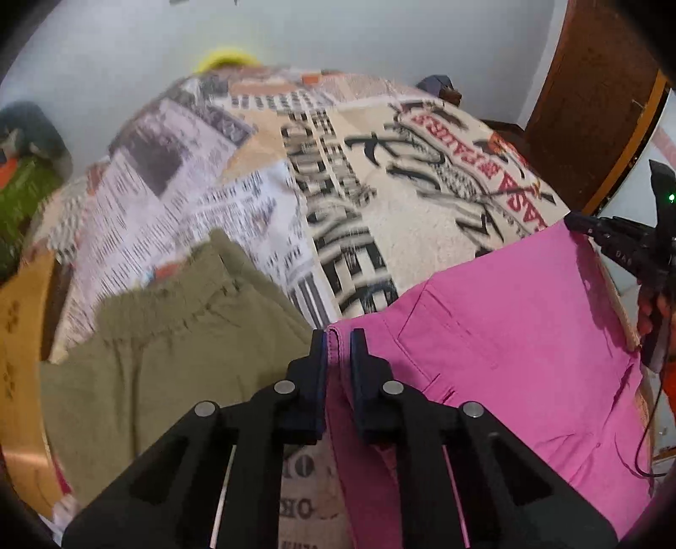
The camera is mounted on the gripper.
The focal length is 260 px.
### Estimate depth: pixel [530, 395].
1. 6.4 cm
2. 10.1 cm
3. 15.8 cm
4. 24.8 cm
2. 10.1 cm

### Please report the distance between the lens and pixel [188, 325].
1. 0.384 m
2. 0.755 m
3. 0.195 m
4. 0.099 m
3. 0.195 m

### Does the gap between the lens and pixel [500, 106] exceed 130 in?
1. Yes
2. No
2. No

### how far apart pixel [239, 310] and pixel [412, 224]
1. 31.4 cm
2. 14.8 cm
2. 14.8 cm

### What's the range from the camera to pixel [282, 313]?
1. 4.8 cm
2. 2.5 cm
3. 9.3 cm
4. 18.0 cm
4. 18.0 cm

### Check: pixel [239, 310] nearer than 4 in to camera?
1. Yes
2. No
2. No

